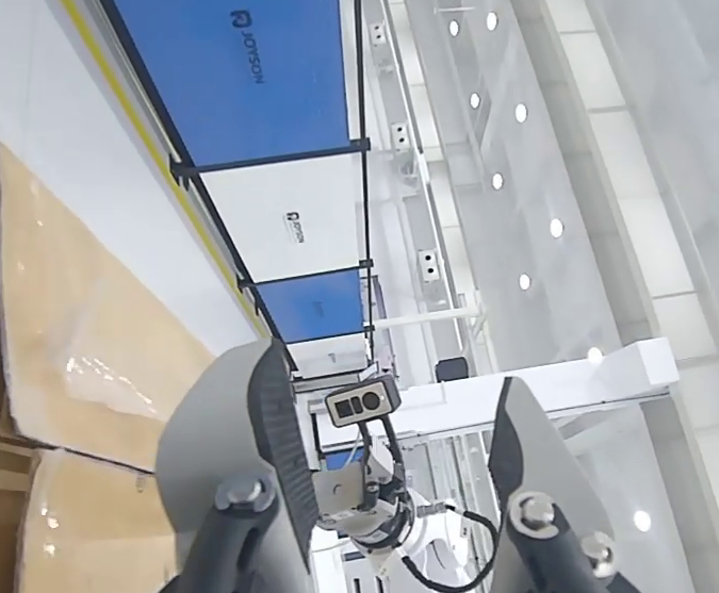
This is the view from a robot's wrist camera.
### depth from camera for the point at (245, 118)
Looks like 3.01 m.

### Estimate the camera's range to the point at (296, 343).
Approximately 5.80 m.

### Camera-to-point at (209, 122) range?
It's 2.99 m away.

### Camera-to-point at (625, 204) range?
Roughly 5.76 m from the viewpoint.

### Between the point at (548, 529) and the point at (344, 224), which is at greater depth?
The point at (344, 224) is farther.

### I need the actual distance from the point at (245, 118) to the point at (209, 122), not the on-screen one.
About 0.19 m.

